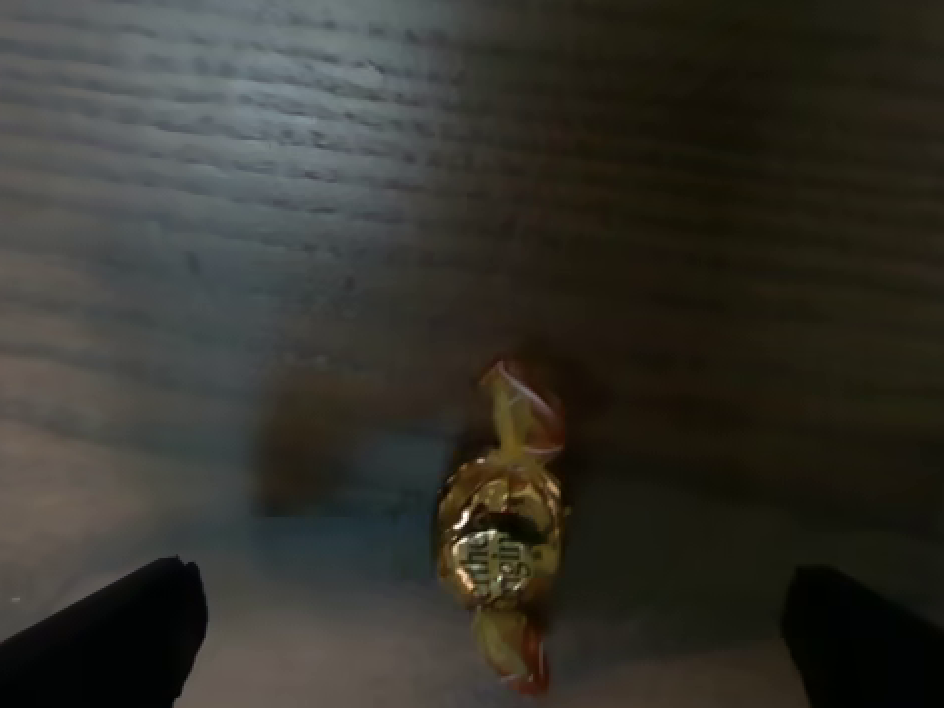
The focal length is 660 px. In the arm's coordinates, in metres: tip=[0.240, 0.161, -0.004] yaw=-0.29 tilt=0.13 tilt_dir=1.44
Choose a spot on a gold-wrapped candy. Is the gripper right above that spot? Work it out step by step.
Gold-wrapped candy: at (501, 527)
Where the gripper would land: (503, 565)
Error right in the picture ≈ 0.000 m
Error up in the picture ≈ 0.008 m
Picture right, in the arm's axes = (cos(yaw), sin(yaw)) = (cos(-0.29), sin(-0.29)) = (0.958, -0.286)
Picture up, in the arm's axes = (-sin(yaw), cos(yaw)) = (0.286, 0.958)
Move = error right * picture right + error up * picture up = 0.000 * (0.958, -0.286) + 0.008 * (0.286, 0.958) = (0.002, 0.008) m
Goal = tip + move = (0.240, 0.161) + (0.002, 0.008) = (0.242, 0.169) m
Distance to move = sqrt(0.002^2 + 0.008^2) = 0.008 m
Lined up (within 0.02 m)? 0.008 < 0.02, so yes
